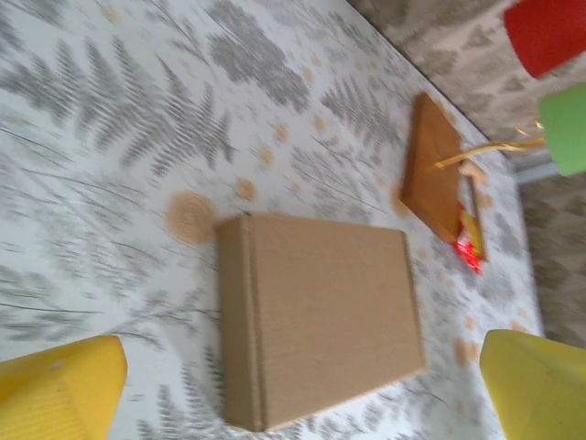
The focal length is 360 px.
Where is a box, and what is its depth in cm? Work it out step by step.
Position in the image: (320, 324)
Edges: (317, 220), (325, 408)
Size in the image = sqrt((325 - 317)^2 + (408 - 220)^2) = 188 px
True size ≈ 13.8 cm
Depth = focal length * true size / size in the image = 360 * 13.8 / 188 = 26.4 cm
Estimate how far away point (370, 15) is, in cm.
53.3
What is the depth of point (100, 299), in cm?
21.1
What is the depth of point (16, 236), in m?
0.191
